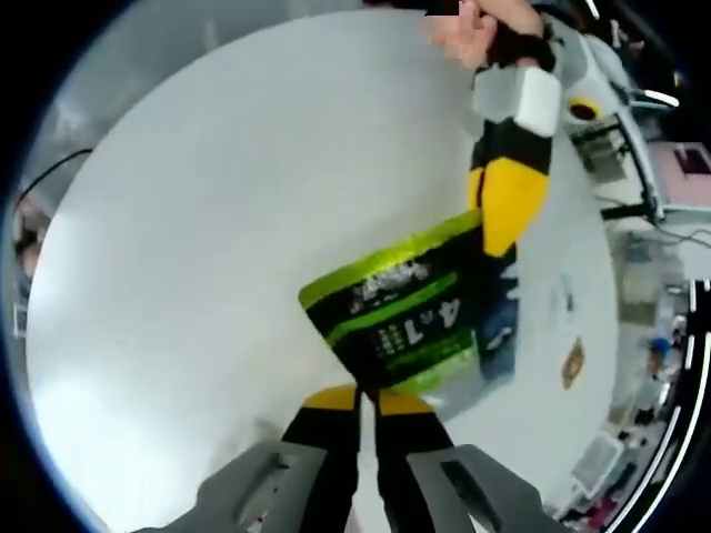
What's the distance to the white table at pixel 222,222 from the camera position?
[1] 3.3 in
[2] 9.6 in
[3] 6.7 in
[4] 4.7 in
[4]
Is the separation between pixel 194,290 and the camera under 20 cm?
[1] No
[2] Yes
[2]
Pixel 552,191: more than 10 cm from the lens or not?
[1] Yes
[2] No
[1]
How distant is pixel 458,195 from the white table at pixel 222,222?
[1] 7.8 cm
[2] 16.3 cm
[2]
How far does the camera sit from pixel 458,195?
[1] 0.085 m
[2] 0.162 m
[2]
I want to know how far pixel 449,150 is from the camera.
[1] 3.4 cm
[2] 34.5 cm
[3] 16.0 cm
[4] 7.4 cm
[3]
